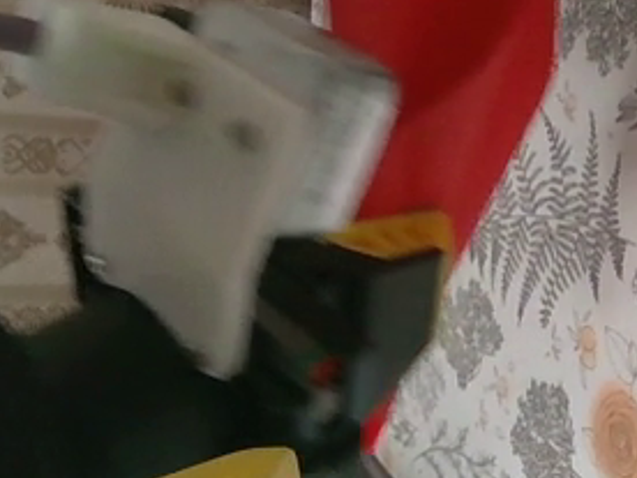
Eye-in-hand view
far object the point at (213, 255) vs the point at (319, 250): the point at (319, 250)
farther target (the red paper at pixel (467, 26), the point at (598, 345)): the point at (598, 345)
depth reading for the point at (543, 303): 0.399 m
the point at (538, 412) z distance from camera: 0.404 m
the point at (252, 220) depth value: 0.190 m
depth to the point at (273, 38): 0.181 m
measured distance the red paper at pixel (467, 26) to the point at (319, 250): 0.073 m
